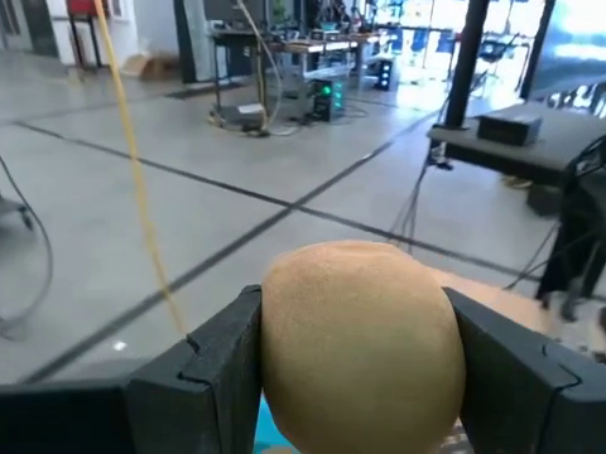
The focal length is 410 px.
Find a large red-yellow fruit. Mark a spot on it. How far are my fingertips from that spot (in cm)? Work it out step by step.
Where the fingertips would meet: pixel (353, 302), depth ≈ 11.0 cm
Large red-yellow fruit: pixel (364, 370), depth ≈ 8.3 cm
Ahead = object depth − fingertip depth = 8.3 − 11.0 = -2.7 cm
Right of the fingertips ≈ 0.0 cm
Down from the fingertips ≈ 0.9 cm
Total distance = √(ahead² + right² + down²) = √((-2.7)² + 0.0² + 0.9²) = 2.8 cm
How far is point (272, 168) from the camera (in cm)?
348.0
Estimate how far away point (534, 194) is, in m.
3.044
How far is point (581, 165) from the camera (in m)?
0.589
